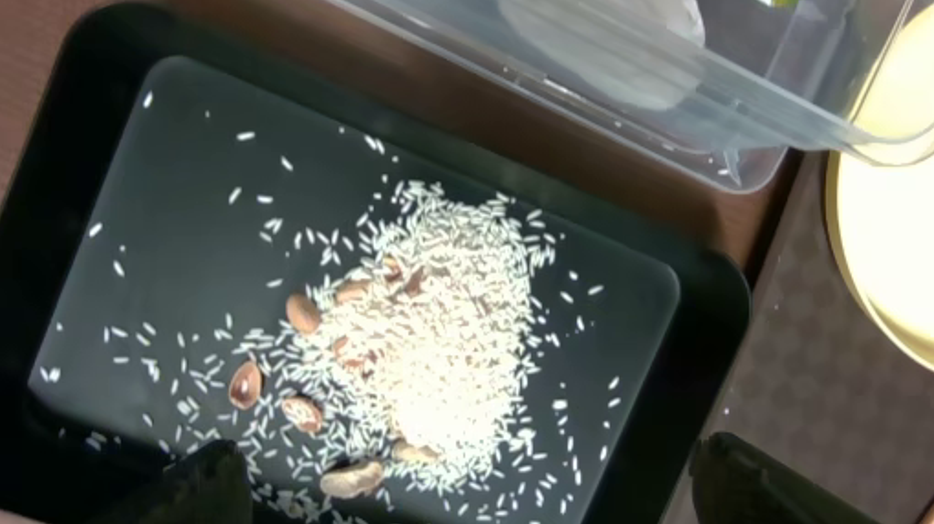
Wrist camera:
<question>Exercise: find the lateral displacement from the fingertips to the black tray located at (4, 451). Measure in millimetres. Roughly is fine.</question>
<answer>183 mm to the left</answer>
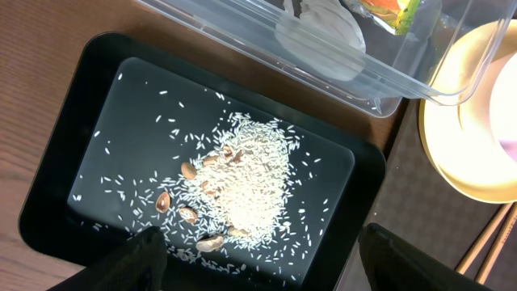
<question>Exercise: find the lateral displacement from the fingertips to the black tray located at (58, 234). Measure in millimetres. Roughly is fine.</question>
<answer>182 mm to the left</answer>
